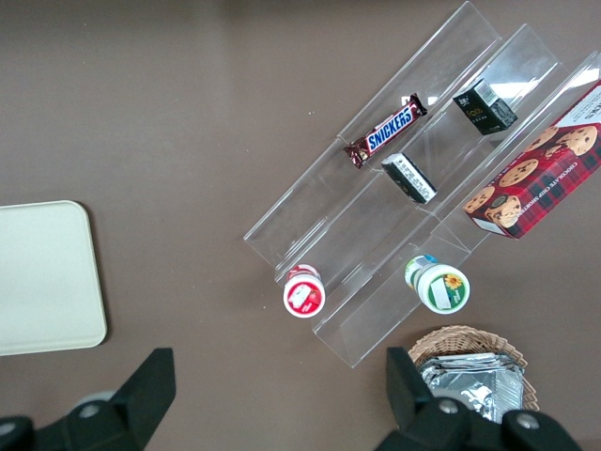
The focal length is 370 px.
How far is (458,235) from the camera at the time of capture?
20.33 inches

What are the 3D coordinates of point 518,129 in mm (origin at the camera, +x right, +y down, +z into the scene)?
(294, -130, 519)

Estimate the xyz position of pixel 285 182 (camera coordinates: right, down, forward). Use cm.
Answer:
(-3.5, -6.6, 61.4)

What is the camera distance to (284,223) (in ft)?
2.035

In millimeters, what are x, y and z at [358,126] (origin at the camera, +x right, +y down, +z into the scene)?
(84, -155, 599)

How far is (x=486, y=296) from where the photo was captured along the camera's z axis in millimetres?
639

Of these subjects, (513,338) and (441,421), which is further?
(513,338)

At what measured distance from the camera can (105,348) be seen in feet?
2.114

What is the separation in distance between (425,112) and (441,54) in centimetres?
13.3

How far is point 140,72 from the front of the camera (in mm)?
589

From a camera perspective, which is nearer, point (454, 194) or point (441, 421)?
point (441, 421)

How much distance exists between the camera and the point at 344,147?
0.602 meters

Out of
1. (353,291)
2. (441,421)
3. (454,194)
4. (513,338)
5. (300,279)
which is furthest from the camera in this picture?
(513,338)

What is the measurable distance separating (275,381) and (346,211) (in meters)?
0.320

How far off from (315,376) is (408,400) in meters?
0.583

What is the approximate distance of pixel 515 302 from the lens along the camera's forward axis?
64.2 cm

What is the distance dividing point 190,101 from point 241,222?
21.0cm

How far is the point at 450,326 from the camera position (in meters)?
0.632

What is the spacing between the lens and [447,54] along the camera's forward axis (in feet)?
1.931

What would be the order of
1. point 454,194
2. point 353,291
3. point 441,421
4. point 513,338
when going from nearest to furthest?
1. point 441,421
2. point 454,194
3. point 353,291
4. point 513,338

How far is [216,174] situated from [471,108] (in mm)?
388

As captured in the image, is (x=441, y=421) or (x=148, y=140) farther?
(x=148, y=140)

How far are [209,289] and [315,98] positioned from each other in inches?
14.33
